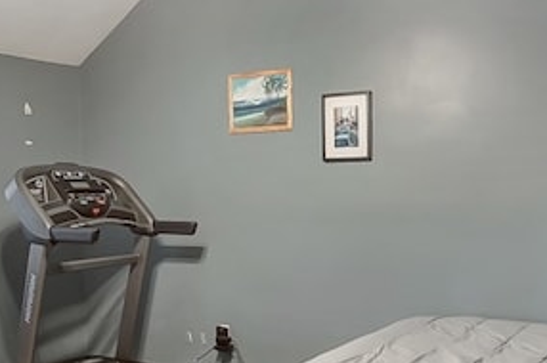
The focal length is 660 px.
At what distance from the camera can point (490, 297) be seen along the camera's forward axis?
11.2 ft

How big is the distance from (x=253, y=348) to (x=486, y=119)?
2057mm

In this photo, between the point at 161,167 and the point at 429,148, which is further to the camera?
the point at 161,167

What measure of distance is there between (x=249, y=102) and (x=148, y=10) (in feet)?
3.52

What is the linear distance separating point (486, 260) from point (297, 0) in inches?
75.5

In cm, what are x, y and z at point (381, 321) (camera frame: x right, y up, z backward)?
(63, -82, -378)

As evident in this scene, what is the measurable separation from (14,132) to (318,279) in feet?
7.59

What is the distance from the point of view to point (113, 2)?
15.5 feet

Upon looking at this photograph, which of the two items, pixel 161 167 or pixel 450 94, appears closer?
pixel 450 94

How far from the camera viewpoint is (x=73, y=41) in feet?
16.0

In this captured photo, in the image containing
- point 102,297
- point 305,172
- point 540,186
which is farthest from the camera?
point 102,297

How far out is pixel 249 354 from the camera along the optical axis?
4.27m

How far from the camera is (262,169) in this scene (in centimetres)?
425

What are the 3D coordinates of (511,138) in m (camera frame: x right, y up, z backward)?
(1.24, 0.22, -3.35)

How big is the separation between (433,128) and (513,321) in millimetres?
1125

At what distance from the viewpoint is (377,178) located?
12.4 ft

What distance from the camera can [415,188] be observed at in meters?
3.65

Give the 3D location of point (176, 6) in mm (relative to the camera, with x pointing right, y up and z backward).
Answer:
(-621, 1152, -4638)

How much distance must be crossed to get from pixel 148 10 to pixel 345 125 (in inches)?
68.6

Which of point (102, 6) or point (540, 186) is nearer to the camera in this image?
point (540, 186)

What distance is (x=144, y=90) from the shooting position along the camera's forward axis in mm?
4811

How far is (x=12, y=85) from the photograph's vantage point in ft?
15.5

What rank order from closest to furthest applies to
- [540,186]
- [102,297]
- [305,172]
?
[540,186] → [305,172] → [102,297]
